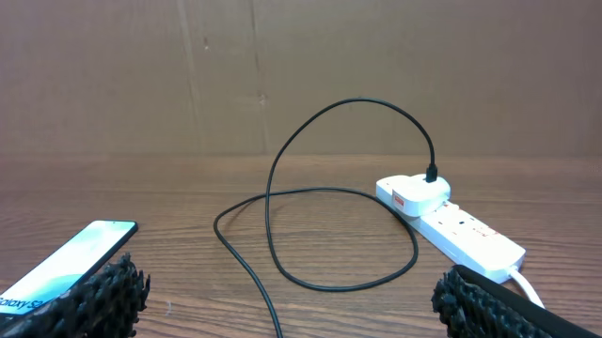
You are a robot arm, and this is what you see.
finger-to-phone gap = 395 mm
